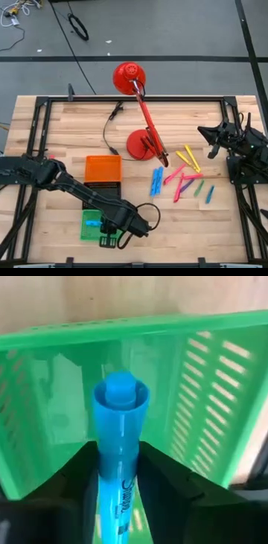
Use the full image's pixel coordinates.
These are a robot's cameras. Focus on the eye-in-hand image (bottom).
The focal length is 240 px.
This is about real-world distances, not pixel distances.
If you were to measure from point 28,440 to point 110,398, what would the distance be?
7.5 cm

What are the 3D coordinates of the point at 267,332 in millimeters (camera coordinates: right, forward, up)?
(45, 91, 27)

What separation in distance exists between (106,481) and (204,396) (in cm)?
7.1

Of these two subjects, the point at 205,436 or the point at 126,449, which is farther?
the point at 205,436

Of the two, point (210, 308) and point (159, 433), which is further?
point (159, 433)

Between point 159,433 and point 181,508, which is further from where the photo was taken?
point 159,433

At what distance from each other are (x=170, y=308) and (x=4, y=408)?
0.096 meters

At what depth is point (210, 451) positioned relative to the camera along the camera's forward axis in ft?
0.456

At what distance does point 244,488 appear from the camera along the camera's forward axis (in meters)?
0.247

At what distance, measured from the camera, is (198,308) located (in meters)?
0.134

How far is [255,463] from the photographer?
0.775 feet

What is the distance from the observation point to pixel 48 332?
65 mm

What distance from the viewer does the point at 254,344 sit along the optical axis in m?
0.098

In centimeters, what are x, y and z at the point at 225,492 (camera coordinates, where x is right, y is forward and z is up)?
(2.3, 6.7, -2.1)

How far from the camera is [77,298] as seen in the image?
0.375 feet

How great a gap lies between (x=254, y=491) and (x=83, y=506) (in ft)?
0.761

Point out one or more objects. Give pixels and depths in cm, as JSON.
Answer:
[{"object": "green tray", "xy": [228, 373], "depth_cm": 11.3}, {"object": "blue marker", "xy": [117, 455], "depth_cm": 8.3}]

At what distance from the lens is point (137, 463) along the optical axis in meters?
0.098
